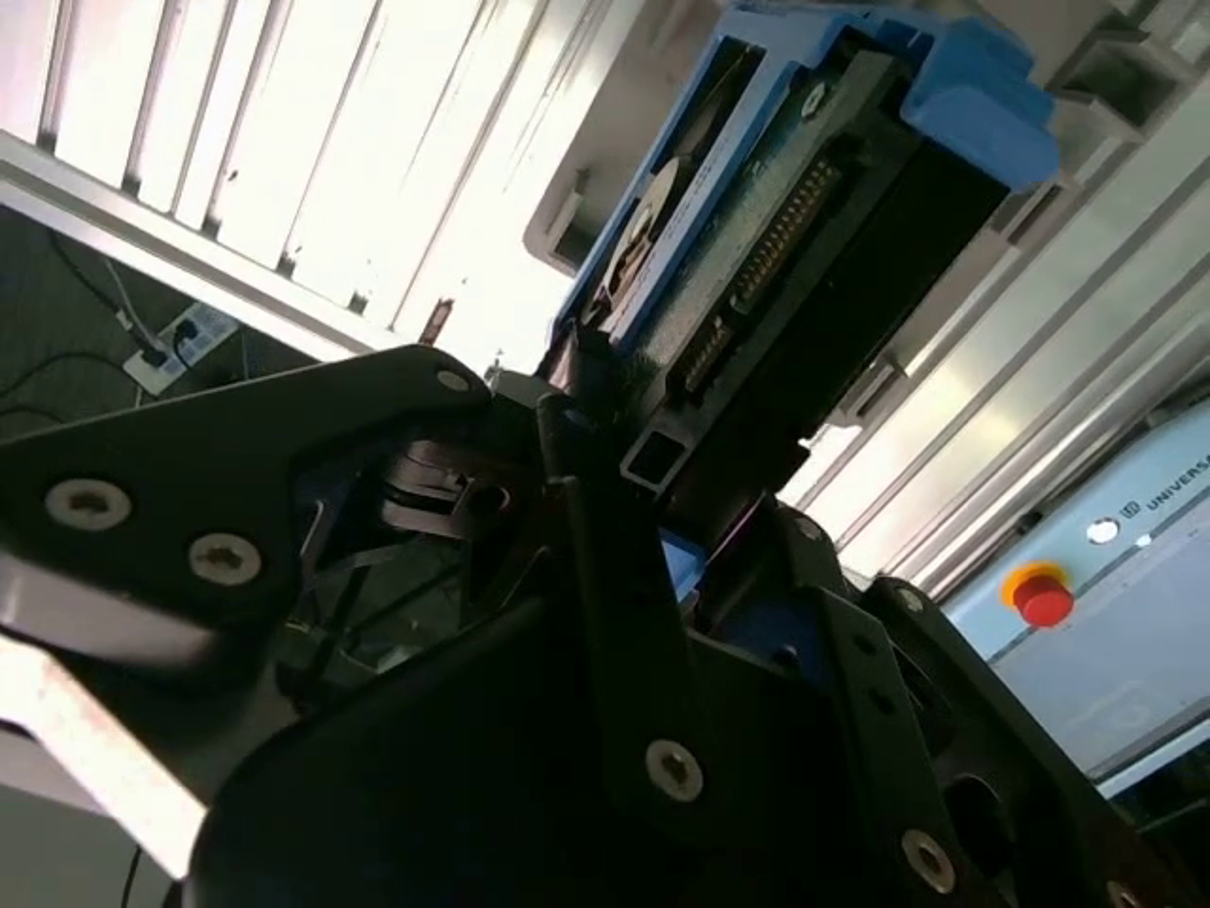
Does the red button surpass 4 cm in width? No.
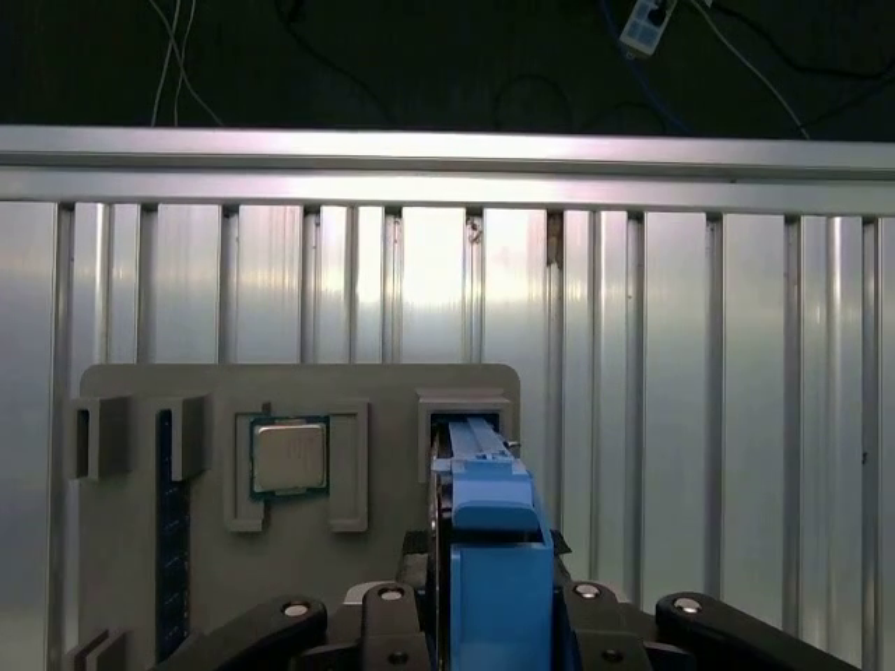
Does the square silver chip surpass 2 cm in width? Yes.
